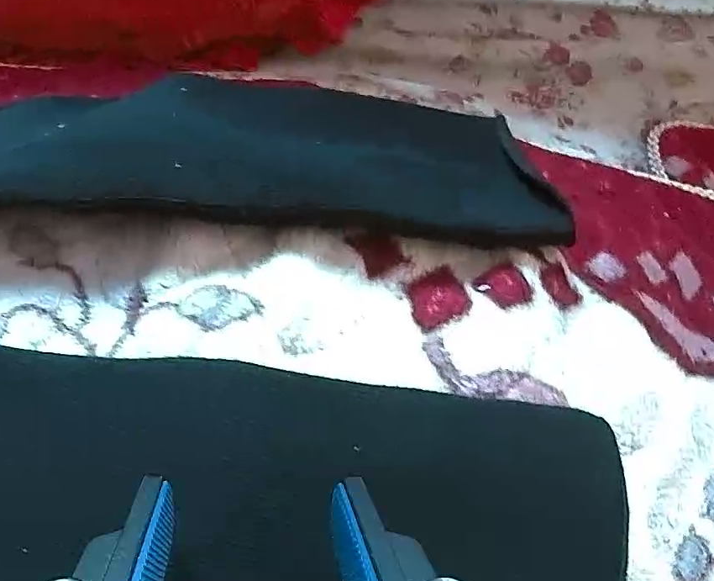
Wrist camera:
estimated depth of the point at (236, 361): 6.2 inches
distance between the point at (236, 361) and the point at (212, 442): 1.1 inches
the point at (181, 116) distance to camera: 8.0 inches
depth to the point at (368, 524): 3.8 inches
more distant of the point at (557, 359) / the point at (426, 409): the point at (557, 359)
